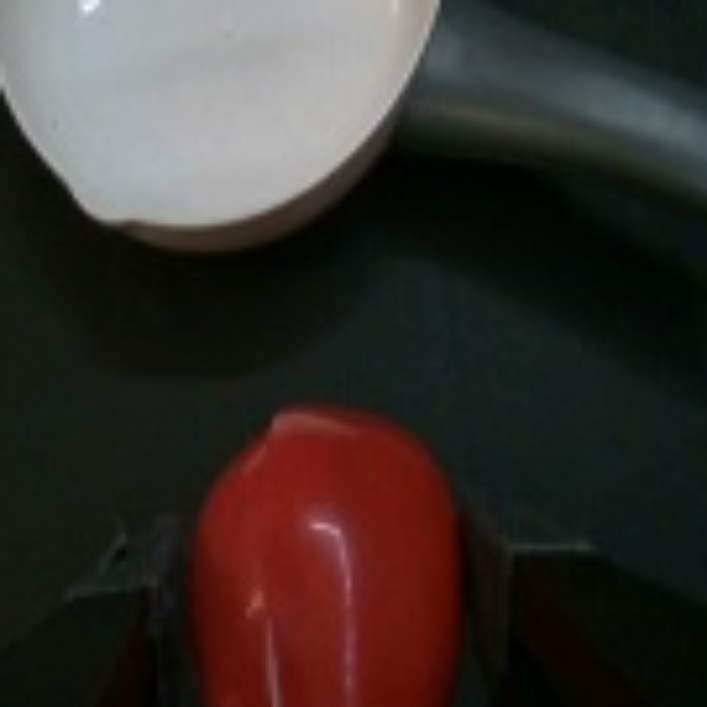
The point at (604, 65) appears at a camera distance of 0.196m.
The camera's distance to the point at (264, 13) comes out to 0.223m.
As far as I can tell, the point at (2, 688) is 0.086m from the camera.
